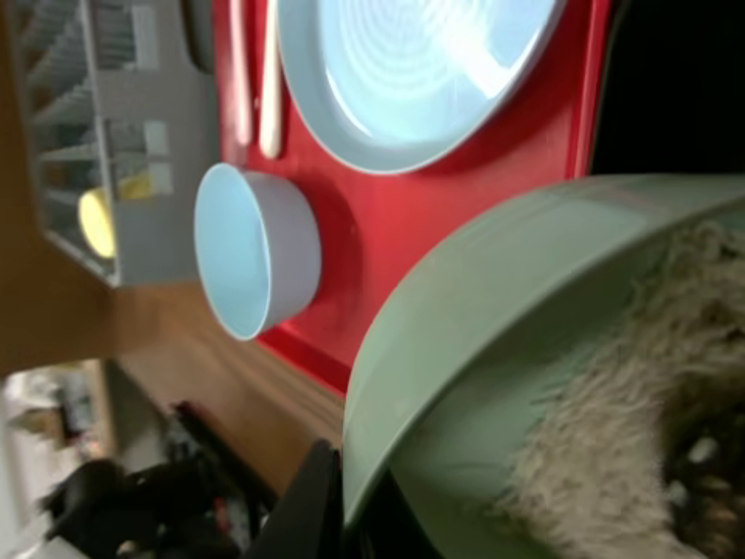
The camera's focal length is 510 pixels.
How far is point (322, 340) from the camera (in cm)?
34.7
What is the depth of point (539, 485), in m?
0.115
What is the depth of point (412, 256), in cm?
26.3
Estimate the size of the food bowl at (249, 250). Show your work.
Real size ≈ 9.5 cm
Edges: (251, 173), (265, 328)
Size in the image = √((265 - 251)² + (328 - 173)²) = 156 px
